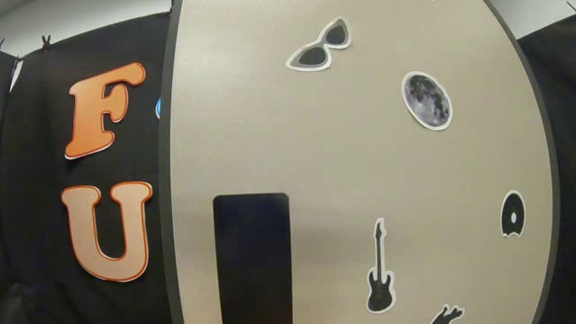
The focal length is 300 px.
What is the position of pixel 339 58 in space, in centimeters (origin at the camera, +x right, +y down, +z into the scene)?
(3.6, -8.3, 19.3)

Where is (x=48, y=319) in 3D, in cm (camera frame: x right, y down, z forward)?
(-71.7, 49.8, 53.5)

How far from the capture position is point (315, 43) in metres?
0.192

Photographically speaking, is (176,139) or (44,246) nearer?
(176,139)

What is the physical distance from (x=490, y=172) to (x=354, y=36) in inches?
6.18

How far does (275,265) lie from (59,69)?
105.5 centimetres

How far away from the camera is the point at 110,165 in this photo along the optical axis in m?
0.671

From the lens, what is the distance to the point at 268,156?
0.561 feet

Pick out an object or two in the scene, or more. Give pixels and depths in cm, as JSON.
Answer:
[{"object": "black upright handle", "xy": [252, 284], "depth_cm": 12.0}, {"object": "shoe cabinet door", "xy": [361, 176], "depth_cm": 17.9}]

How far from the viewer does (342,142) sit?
18.1 cm

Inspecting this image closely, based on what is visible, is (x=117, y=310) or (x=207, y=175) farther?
(x=117, y=310)

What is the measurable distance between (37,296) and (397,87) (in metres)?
1.008

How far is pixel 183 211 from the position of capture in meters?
0.154

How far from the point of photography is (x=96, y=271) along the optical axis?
61.3 centimetres

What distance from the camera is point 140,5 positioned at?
0.824 m

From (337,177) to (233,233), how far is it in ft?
0.258

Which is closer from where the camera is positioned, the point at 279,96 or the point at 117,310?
the point at 279,96

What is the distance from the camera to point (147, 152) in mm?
681
